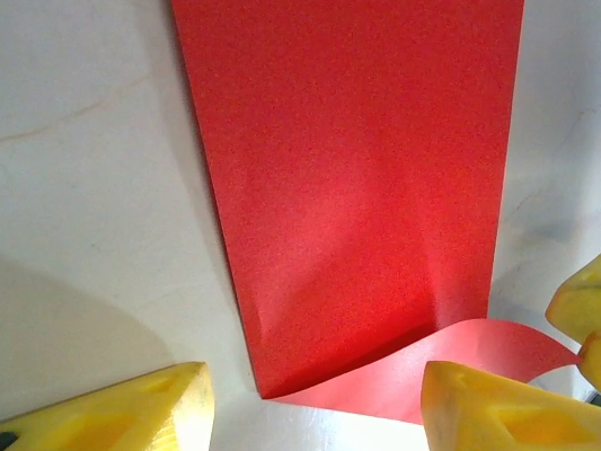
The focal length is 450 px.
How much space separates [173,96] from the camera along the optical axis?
2.92 inches

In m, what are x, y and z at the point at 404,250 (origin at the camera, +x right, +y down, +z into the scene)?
(0.031, 0.008, 0.132)

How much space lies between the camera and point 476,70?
0.131 meters

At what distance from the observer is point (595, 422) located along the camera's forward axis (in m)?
0.064

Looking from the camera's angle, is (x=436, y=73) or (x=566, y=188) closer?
(x=436, y=73)

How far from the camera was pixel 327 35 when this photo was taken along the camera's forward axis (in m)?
0.091

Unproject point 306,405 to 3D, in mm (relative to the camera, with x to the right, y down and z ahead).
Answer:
(2, 49, 121)

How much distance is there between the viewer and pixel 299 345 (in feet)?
0.370

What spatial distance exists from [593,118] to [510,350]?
128mm

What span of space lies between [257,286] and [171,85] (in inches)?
1.81

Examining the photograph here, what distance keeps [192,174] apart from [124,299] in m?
0.025

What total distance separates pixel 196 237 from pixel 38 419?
0.038 metres

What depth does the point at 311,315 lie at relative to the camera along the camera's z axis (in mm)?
113

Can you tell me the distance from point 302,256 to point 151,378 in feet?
0.135

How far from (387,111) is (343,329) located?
0.060 meters

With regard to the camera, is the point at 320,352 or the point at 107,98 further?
the point at 320,352

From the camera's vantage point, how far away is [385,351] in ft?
0.463

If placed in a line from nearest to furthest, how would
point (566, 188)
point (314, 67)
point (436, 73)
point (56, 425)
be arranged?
point (56, 425) → point (314, 67) → point (436, 73) → point (566, 188)

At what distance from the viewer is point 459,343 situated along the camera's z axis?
160 millimetres

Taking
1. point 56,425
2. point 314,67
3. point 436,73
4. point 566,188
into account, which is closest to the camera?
point 56,425

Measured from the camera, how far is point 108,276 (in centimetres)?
7.6

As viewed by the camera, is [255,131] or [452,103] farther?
[452,103]

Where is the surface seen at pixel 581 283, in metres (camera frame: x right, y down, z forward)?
(0.099, 0.021, 0.153)
